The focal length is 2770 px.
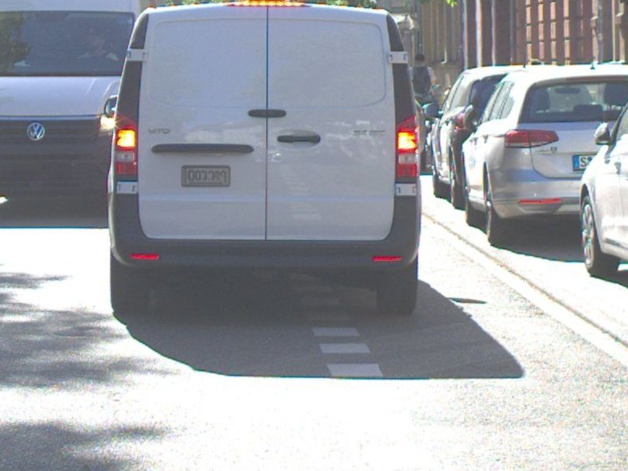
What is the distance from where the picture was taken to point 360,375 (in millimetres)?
13847

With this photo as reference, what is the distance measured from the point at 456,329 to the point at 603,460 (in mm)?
5275

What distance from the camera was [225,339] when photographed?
15.6 m

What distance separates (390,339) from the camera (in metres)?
15.7

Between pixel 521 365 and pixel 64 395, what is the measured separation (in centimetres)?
266

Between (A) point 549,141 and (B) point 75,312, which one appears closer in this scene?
(B) point 75,312

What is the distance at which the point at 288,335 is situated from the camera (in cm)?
1582

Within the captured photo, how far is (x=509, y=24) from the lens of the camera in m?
68.3

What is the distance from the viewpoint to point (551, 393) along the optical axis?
13192 mm

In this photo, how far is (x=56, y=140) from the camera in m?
27.4

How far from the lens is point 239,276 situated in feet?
56.7

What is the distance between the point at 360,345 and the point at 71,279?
4.80 m

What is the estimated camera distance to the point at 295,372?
45.6 ft

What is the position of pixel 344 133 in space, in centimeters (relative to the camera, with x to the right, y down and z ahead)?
(18, -59, 1610)

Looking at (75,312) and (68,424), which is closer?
(68,424)

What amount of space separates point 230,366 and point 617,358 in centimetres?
222

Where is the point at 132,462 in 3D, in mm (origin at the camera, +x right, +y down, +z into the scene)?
(-715, 892, 10969)

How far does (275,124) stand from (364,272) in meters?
1.00

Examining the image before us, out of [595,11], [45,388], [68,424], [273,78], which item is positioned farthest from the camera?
[595,11]

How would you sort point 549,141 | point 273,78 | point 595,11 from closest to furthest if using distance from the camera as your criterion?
point 273,78 < point 549,141 < point 595,11

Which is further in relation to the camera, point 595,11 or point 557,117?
point 595,11

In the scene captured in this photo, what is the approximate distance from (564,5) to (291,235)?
41.6 m

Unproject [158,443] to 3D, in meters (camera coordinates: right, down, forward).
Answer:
(-0.63, 0.85, 11.33)
